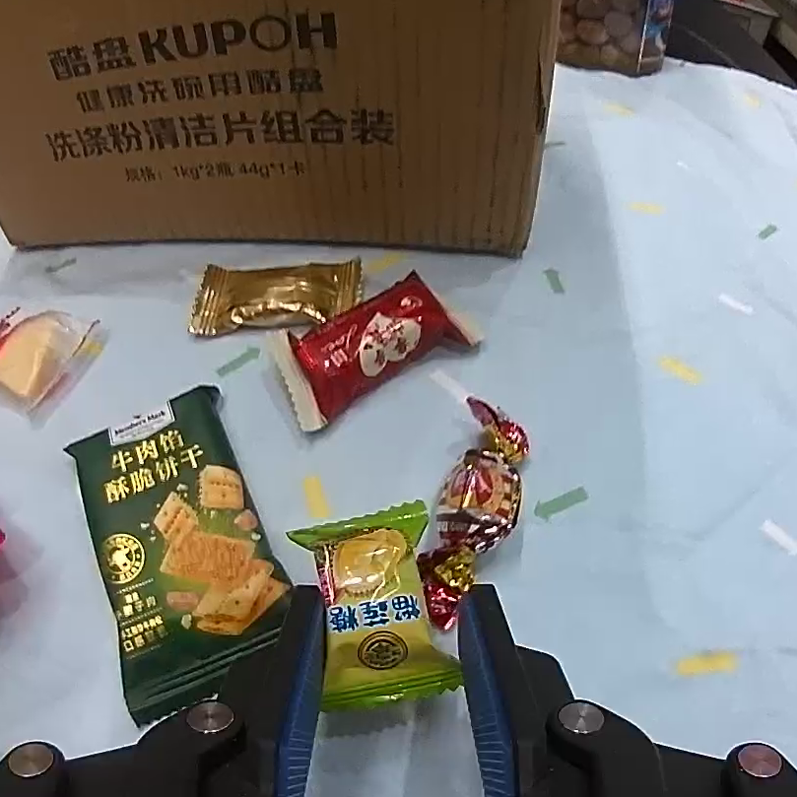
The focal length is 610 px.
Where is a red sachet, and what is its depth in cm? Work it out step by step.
Location: (337, 363)
Edges: (287, 387), (451, 311)
Size in the image = √((451 - 287)² + (387 - 311)²) = 181 px
Real size ≈ 5.5 cm
Distance = focal length · real size / size in the image = 610 · 5.5 / 181 = 18.5 cm
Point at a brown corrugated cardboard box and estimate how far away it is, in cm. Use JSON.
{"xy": [283, 38], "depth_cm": 15.1}
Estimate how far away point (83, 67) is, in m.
0.159
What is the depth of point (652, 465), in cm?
16.7
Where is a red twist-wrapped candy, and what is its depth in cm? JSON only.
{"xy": [480, 500], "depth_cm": 14.6}
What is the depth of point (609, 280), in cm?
21.0
